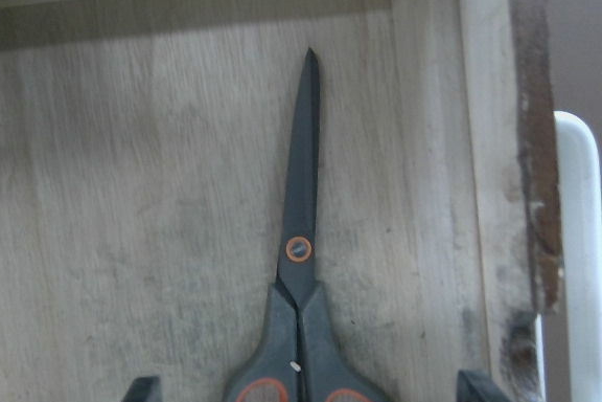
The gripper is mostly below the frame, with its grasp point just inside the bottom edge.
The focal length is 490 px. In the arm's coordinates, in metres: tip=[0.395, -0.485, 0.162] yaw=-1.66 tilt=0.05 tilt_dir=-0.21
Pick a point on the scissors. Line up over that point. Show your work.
Scissors: at (296, 359)
Going straight down, the gripper lands at: (299, 346)
Error right in the picture ≈ -0.002 m
Error up in the picture ≈ -0.005 m
Picture right, in the arm's axes = (cos(yaw), sin(yaw)) = (cos(-1.66), sin(-1.66)) = (-0.089, -0.996)
Picture up, in the arm's axes = (-sin(yaw), cos(yaw)) = (0.996, -0.089)
Move = error right * picture right + error up * picture up = -0.002 * (-0.089, -0.996) + (-0.005) * (0.996, -0.089) = (-0.005, 0.002) m
Target = tip + move = (0.395, -0.485) + (-0.005, 0.002) = (0.390, -0.483) m
Length of the move = sqrt((-0.005)^2 + 0.002^2) = 0.005 m
Lined up to begin with (within 0.02 m)? 0.005 < 0.02, so yes
